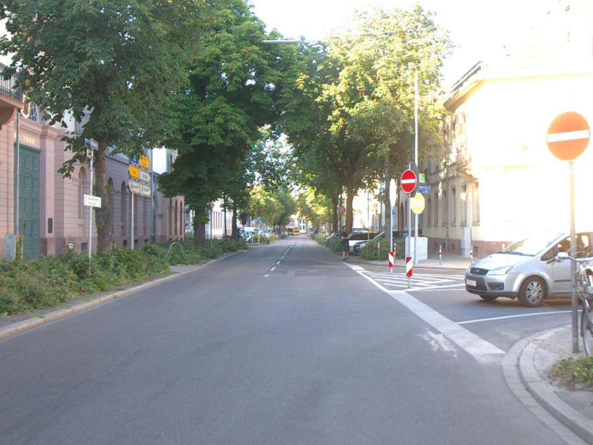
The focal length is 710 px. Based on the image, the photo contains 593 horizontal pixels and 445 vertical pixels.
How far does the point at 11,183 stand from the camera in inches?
1046

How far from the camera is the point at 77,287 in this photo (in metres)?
16.5

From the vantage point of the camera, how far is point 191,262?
106ft

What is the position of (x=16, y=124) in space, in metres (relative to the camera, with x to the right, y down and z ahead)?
(-10.86, -3.63, 27.91)

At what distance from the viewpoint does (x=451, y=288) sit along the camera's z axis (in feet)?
58.6

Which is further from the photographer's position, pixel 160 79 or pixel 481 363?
pixel 160 79

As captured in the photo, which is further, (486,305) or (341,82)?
(341,82)

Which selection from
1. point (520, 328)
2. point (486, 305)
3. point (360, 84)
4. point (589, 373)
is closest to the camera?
point (589, 373)

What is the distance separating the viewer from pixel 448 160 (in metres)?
41.9

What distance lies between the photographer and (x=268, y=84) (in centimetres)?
3765

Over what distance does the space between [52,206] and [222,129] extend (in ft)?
28.0

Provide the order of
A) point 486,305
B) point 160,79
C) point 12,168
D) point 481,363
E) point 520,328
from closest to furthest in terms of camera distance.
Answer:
1. point 481,363
2. point 520,328
3. point 486,305
4. point 160,79
5. point 12,168

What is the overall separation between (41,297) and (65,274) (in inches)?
159

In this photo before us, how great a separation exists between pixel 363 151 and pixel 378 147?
597cm

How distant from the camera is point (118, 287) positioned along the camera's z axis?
1907cm

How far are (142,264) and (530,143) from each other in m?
19.8

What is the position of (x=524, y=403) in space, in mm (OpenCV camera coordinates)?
(2011, 1520, 6147)

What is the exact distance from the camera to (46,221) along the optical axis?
103 feet

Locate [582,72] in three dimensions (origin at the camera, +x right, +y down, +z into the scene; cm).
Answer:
(1307, -657, 3198)

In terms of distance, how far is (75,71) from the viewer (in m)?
18.1

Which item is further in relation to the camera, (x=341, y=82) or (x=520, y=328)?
(x=341, y=82)

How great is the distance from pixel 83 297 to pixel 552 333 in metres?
10.4

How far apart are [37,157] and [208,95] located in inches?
411
